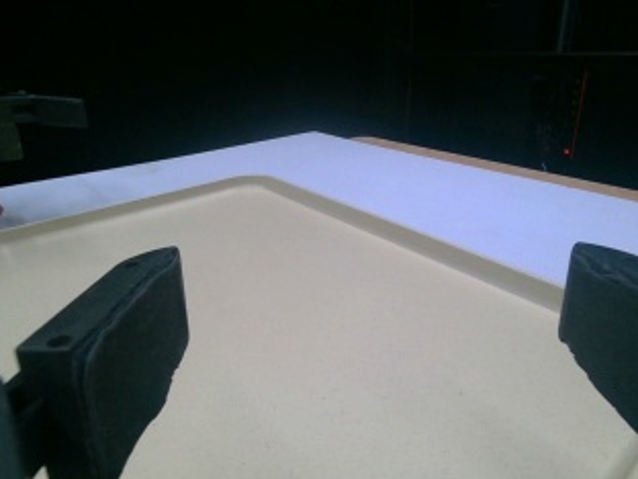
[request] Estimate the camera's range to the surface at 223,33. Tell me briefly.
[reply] In camera coordinates, the surface at 223,33 has a depth of 1.092 metres.
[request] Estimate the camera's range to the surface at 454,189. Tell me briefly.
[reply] In camera coordinates, the surface at 454,189 has a depth of 0.416 metres.
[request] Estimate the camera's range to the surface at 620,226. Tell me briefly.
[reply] In camera coordinates, the surface at 620,226 has a depth of 0.321 metres.
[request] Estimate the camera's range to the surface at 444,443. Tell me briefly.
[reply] In camera coordinates, the surface at 444,443 has a depth of 0.155 metres.
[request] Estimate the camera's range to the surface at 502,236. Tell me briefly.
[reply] In camera coordinates, the surface at 502,236 has a depth of 0.316 metres.
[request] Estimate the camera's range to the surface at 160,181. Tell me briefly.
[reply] In camera coordinates, the surface at 160,181 has a depth of 0.483 metres.
